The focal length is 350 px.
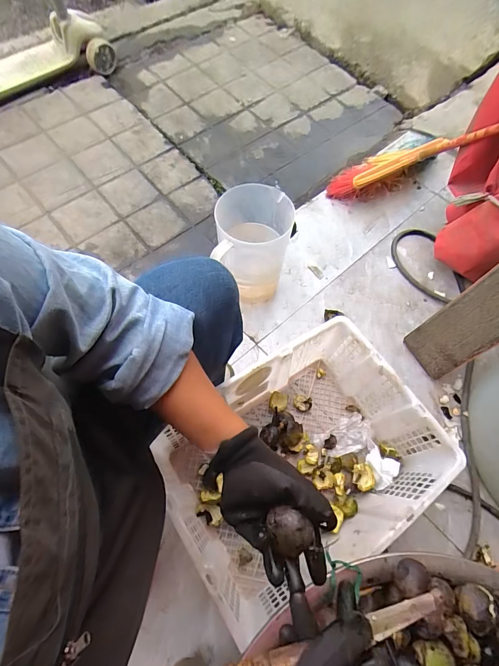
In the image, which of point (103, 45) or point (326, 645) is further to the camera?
point (103, 45)

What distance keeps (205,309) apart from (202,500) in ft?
1.503

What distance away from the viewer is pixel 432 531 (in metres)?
0.710

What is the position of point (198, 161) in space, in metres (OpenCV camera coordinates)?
(-0.174, -0.582, 1.177)

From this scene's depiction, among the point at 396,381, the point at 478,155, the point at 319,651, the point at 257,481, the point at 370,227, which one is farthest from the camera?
the point at 370,227

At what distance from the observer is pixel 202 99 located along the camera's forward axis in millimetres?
1478

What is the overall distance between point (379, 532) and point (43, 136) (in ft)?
4.797

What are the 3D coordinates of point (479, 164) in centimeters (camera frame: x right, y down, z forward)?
(57.2, -42.1, 86.2)

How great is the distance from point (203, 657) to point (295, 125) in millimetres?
1492

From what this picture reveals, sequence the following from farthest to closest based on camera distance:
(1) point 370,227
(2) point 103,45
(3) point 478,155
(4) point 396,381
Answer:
(2) point 103,45
(1) point 370,227
(3) point 478,155
(4) point 396,381

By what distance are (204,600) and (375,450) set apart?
436 mm

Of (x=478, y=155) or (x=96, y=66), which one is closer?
(x=478, y=155)

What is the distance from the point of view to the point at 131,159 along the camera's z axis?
1.154 meters

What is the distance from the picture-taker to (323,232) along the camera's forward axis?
102.6 cm

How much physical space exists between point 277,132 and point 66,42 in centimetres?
85.8

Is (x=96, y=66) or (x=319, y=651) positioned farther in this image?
(x=96, y=66)

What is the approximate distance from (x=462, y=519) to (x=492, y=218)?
0.657 metres

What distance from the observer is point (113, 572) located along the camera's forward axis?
0.388 m

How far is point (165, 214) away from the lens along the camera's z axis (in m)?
1.082

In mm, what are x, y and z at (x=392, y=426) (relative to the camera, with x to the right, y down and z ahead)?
(299, 195, 724)

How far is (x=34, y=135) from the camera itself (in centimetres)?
115.7

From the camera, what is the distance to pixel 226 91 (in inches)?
53.39

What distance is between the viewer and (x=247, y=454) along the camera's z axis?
0.364 meters
